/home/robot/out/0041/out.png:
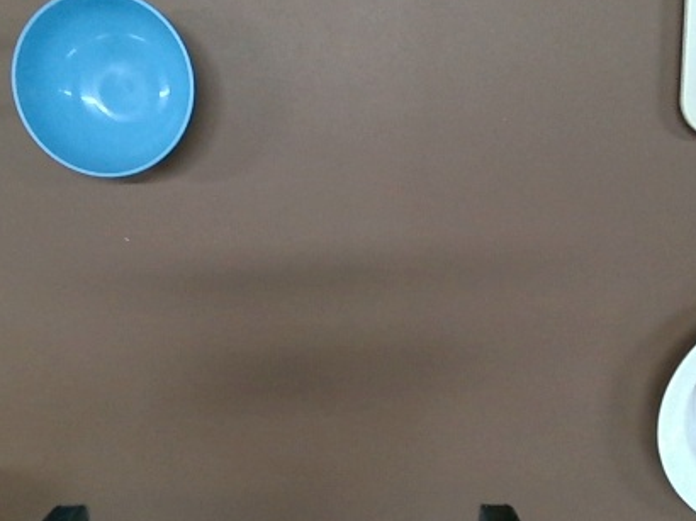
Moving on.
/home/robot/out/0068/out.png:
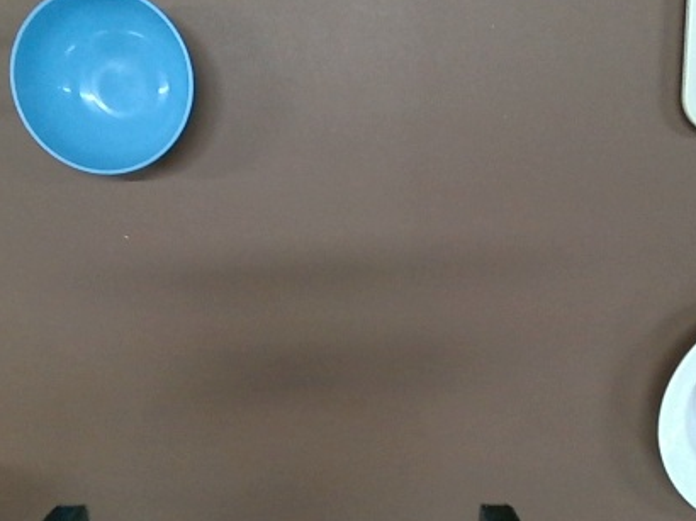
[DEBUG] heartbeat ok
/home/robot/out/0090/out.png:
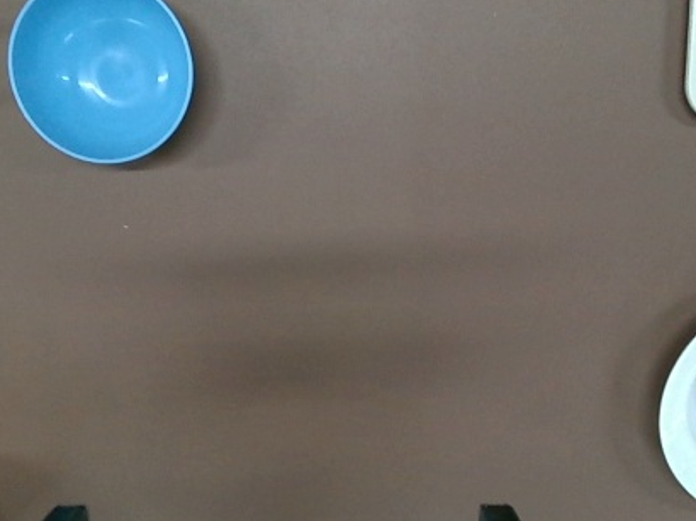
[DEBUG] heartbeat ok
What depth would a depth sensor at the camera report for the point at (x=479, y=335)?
0.581 m from the camera.

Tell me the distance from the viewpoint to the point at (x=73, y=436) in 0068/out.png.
That's 0.595 m.

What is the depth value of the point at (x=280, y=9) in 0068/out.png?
0.521 m or so.

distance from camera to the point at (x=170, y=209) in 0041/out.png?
Estimated at 0.554 m.

